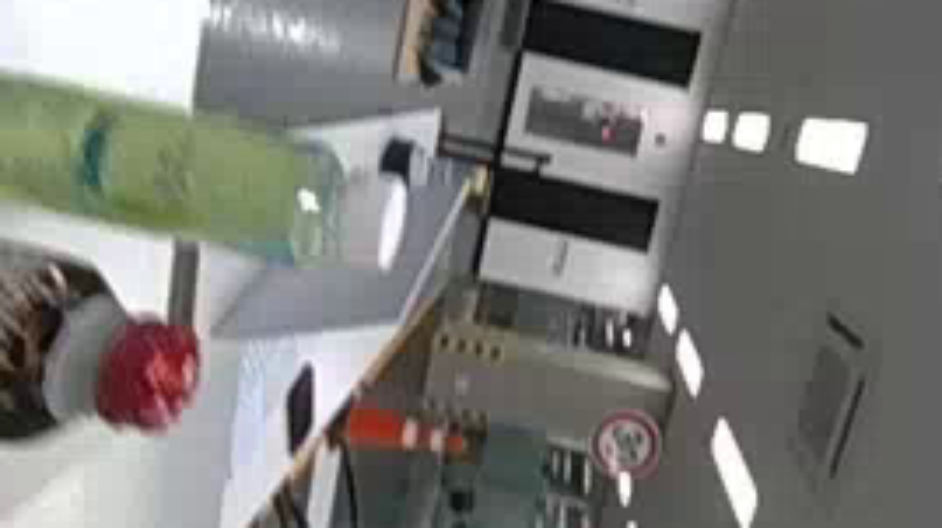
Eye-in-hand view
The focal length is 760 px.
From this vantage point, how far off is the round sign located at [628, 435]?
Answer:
Around 498.0 centimeters.
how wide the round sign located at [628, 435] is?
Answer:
Somewhere near 43.7 centimeters.
